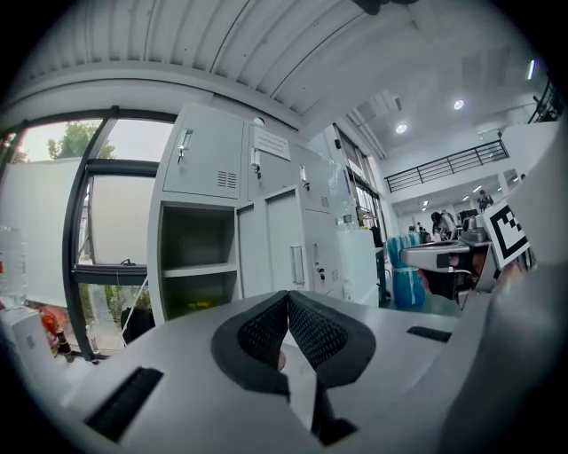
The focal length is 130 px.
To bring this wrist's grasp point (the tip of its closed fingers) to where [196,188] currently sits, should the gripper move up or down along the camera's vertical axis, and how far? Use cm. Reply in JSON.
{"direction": "up", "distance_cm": 17.7}

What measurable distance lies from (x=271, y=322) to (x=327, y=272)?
26.62 inches

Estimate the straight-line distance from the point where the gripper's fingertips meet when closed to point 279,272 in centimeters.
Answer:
24.2

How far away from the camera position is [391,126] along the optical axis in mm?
3710

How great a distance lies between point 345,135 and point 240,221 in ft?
17.993

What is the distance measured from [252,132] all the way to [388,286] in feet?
8.121

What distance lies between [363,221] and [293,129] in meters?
2.535

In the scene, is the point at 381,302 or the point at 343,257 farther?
the point at 381,302

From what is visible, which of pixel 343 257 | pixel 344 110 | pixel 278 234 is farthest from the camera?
pixel 344 110

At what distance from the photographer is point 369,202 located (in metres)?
3.816

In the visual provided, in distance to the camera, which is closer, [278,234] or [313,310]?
[313,310]

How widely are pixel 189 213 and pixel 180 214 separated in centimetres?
4.6

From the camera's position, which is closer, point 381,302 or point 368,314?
point 368,314

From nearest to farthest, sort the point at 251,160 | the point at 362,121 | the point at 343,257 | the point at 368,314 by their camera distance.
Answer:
1. the point at 368,314
2. the point at 251,160
3. the point at 343,257
4. the point at 362,121

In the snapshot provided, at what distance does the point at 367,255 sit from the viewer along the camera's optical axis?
3.033ft

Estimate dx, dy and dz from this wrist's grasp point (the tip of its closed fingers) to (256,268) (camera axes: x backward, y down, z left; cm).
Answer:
(-27.6, 7.3, 9.1)

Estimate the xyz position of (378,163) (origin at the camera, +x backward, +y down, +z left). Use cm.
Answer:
(-515.4, -293.0, -436.0)

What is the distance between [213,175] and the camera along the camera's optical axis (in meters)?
0.421

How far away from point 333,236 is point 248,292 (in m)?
0.583

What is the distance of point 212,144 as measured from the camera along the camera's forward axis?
1.414ft

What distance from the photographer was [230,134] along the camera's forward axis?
1.587 ft

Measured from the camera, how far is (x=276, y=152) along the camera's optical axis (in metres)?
0.626

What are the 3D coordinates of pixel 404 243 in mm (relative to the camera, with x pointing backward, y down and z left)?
(-1275, 204, -1419)

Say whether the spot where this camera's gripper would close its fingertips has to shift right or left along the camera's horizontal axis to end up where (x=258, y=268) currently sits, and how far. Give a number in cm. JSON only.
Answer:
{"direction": "left", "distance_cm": 8.5}

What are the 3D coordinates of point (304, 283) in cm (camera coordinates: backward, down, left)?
(-28.7, 12.9, -4.5)

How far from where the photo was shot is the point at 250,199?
496 mm

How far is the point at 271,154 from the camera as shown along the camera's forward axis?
60.4 centimetres
